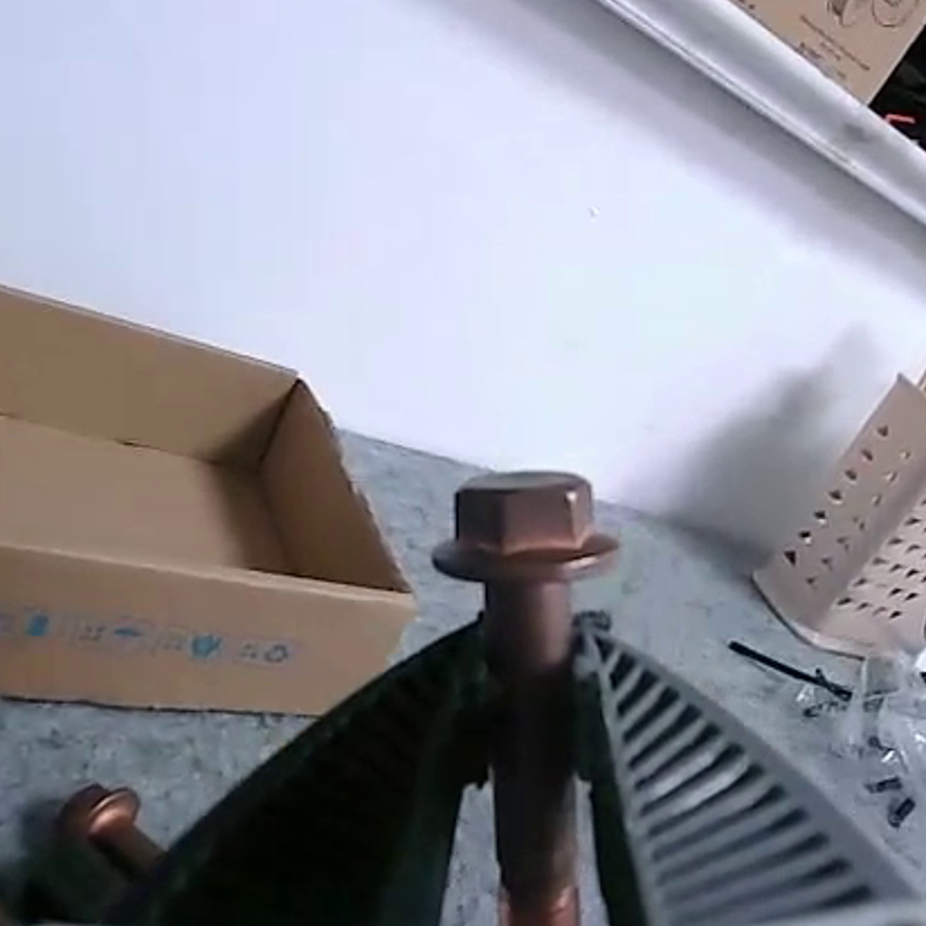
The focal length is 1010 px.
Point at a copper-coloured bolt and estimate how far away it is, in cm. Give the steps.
Position in the image: (97, 816)
Opposite edges: (100, 849), (134, 793)
Span in the image = sqrt((134 - 100)**2 + (849 - 793)**2) = 66 px
True span ~ 1.5 cm
Depth = focal length * true span / span in the image = 1010 * 1.5 / 66 = 23.0 cm
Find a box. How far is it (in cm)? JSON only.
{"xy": [111, 513], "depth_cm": 36.4}
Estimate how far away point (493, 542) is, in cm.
11.5
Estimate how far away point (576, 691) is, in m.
0.12
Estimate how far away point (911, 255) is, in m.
0.69
